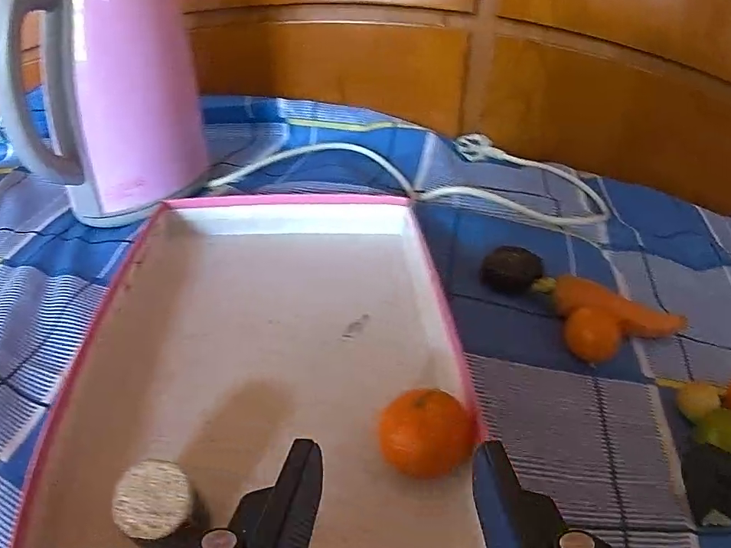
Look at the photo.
**Which sits closer to the frame's right border: the orange seen at <426, 432> or the pink kettle?
A. the pink kettle
B. the orange**
B.

**If the pink kettle and the orange seen at <426, 432> swapped places, which one would move leftward in the picture, the orange seen at <426, 432> or the pink kettle?
A. the orange
B. the pink kettle**
A.

**With a dark bar growing down from the image's top, would the pink kettle stay uncovered longer than the orange seen at <426, 432>?
A. yes
B. no**
B.

**Someone directly in front of the camera, looking back at it, wants to face the tray seen at <252, 324>. Should they turn left or right?
A. right
B. left**
A.

